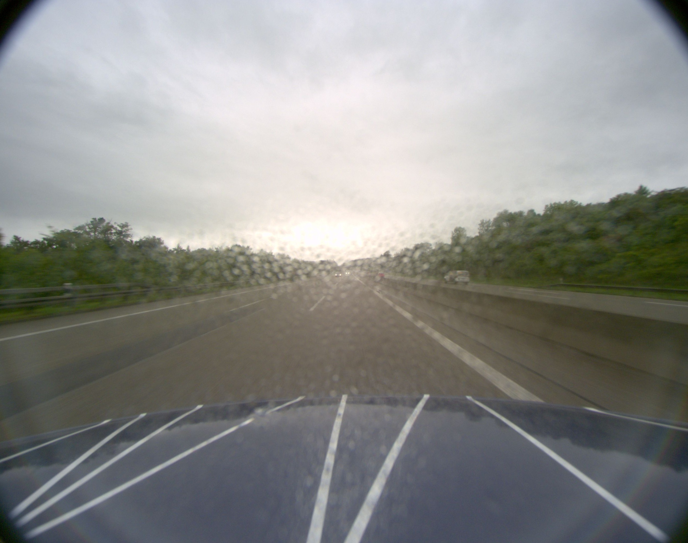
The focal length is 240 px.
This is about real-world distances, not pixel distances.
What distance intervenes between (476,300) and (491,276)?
42892 mm

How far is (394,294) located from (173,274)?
24.2 metres

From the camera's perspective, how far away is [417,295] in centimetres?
1439

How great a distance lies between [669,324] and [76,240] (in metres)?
29.5

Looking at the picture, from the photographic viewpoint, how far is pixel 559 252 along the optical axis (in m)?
33.2

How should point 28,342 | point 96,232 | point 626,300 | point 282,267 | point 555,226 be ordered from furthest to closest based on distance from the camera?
point 96,232 > point 282,267 > point 555,226 > point 626,300 > point 28,342

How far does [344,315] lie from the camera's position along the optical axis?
9217 millimetres

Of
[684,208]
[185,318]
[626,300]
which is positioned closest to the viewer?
[185,318]

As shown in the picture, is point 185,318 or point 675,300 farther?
point 675,300

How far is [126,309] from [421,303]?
50.0ft

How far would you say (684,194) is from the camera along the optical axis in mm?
30331

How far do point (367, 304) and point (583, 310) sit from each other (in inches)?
363

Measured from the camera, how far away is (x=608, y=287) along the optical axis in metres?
21.0

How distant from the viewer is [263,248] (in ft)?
168

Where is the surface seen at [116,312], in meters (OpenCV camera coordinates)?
(-10.99, 1.83, 11.62)

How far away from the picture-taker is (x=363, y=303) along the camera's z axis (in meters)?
12.2

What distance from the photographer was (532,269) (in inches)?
1395

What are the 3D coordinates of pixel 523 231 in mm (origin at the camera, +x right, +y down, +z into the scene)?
(38562, -9244, 52337)

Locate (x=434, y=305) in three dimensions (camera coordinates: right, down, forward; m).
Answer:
(4.09, 1.46, 11.12)

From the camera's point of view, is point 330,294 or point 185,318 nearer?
point 185,318

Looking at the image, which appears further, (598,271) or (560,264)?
(560,264)

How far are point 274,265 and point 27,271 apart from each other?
1453 inches

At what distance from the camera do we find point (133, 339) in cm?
648
